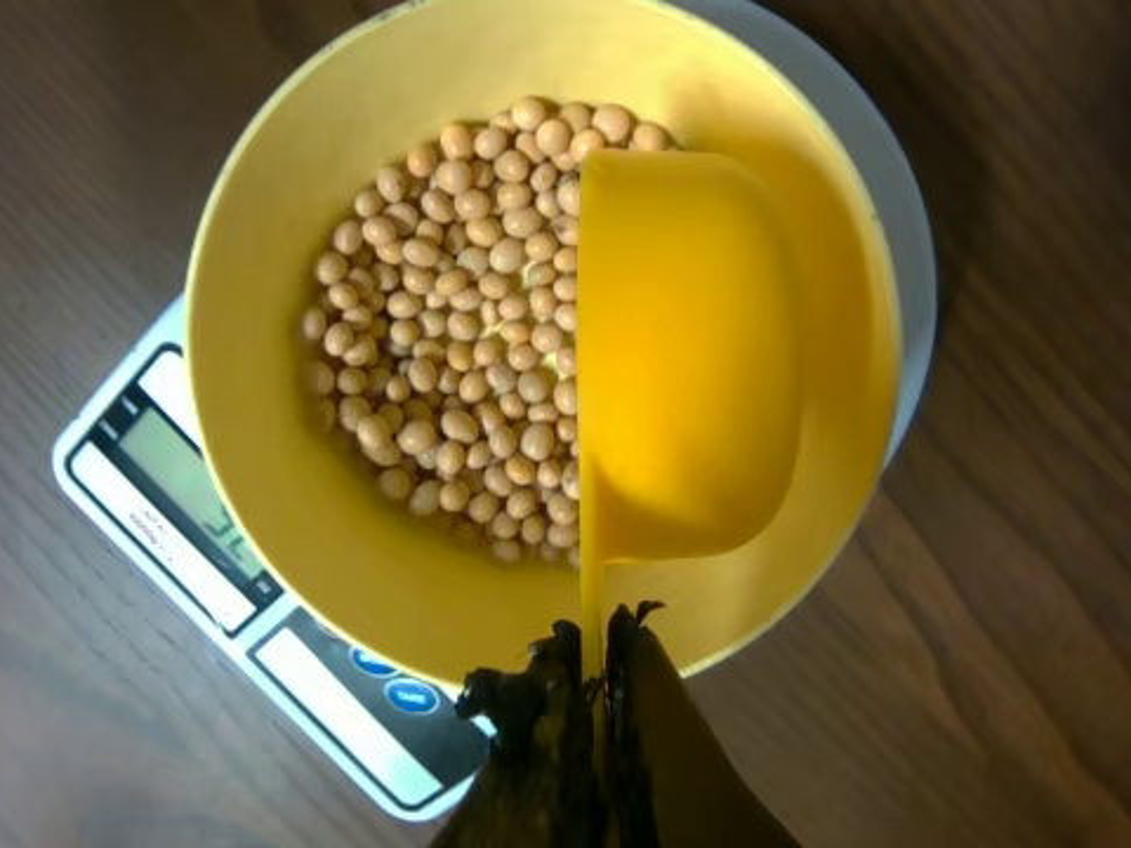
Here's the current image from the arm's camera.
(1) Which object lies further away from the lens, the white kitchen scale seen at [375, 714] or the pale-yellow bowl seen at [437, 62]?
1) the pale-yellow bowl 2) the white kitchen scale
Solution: 2
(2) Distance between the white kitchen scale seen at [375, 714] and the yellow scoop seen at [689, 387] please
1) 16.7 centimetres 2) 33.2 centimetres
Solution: 1
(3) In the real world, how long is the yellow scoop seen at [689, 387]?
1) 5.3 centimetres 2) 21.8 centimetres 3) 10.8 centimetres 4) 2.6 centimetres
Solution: 1
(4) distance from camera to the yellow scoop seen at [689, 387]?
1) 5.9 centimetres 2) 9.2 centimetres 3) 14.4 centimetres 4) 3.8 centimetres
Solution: 2
